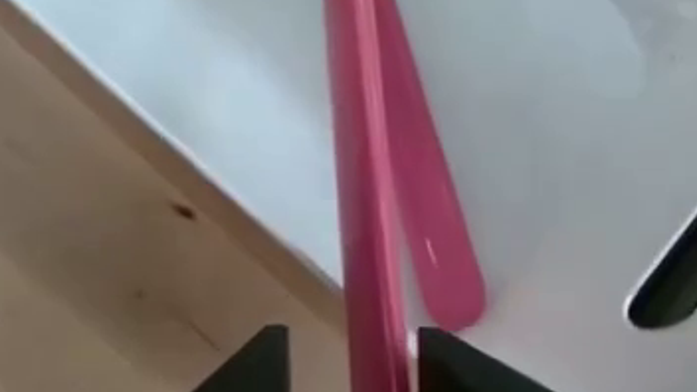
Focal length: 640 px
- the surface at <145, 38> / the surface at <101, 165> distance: 4cm
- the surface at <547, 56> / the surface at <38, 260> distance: 16cm
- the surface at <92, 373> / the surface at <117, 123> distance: 7cm
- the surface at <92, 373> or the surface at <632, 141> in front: the surface at <92, 373>
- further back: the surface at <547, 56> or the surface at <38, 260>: the surface at <547, 56>
